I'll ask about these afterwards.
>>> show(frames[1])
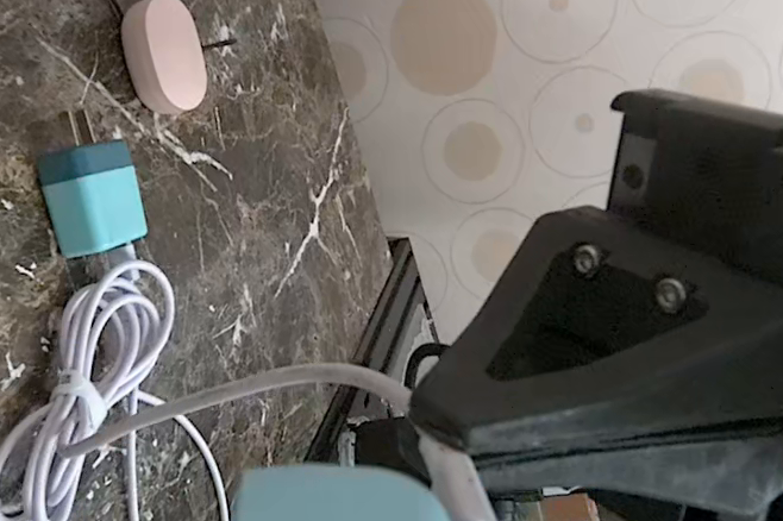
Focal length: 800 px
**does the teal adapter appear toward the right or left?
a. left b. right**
a.

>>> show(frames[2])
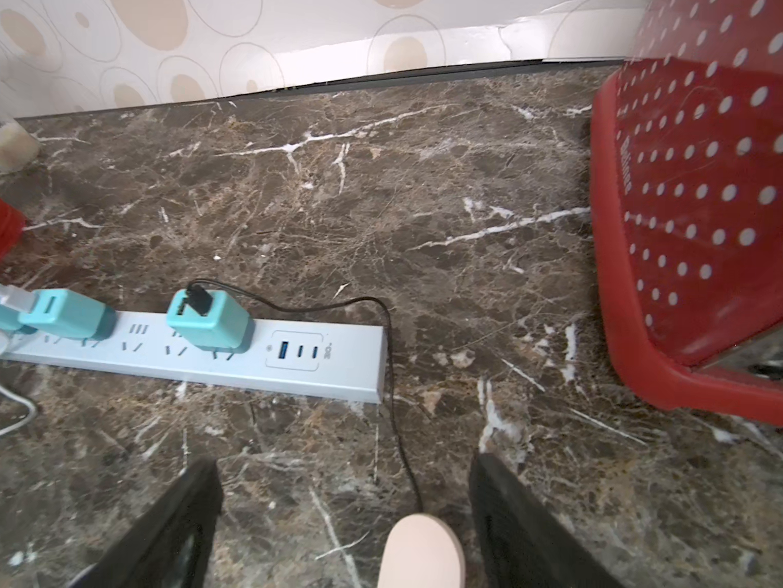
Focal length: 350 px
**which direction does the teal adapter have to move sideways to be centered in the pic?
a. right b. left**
a.

